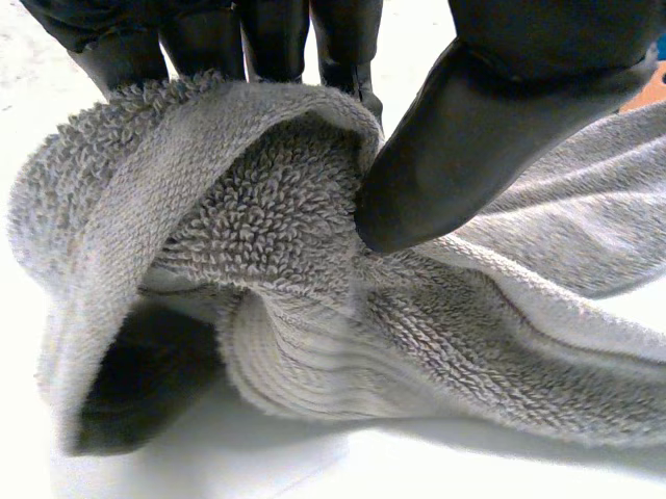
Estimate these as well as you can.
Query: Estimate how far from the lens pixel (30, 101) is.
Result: 19.3 inches
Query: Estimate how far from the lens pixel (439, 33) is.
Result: 31.5 inches
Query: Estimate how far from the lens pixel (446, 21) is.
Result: 31.6 inches
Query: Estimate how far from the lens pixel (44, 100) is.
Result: 19.6 inches
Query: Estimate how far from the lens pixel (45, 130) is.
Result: 19.9 inches
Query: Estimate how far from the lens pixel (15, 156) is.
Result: 19.5 inches
